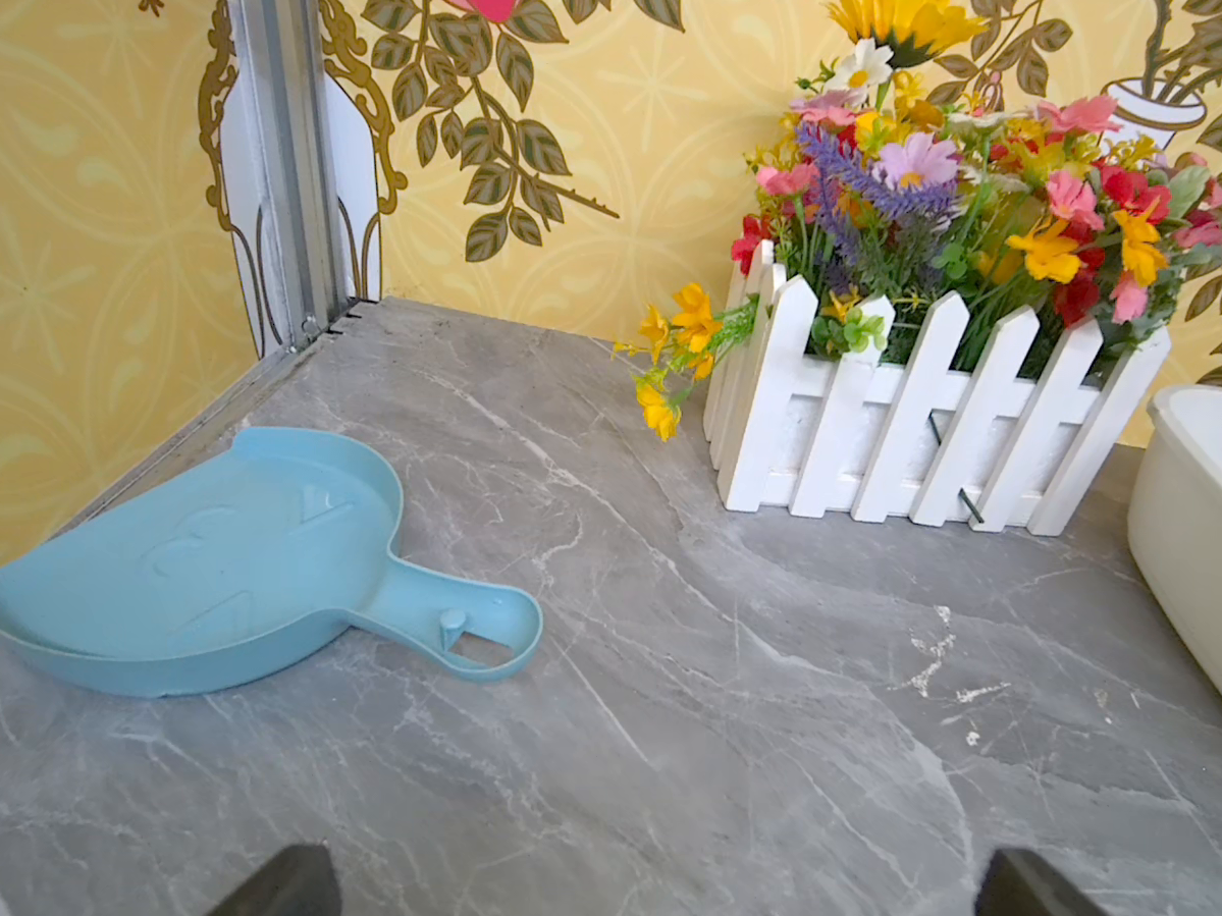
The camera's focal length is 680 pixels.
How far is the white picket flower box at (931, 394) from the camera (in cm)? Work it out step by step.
Physical span: about 11.8 cm
Edge pixels: (906, 514), (954, 293)
Span in the image = sqrt((954 - 906)^2 + (514 - 293)^2) = 226 px
Distance from the camera = focal length * physical span / span in the image = 680 * 11.8 / 226 = 35.5 cm
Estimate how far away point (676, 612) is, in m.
0.30
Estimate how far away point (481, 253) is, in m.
0.51
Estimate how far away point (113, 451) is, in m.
0.37
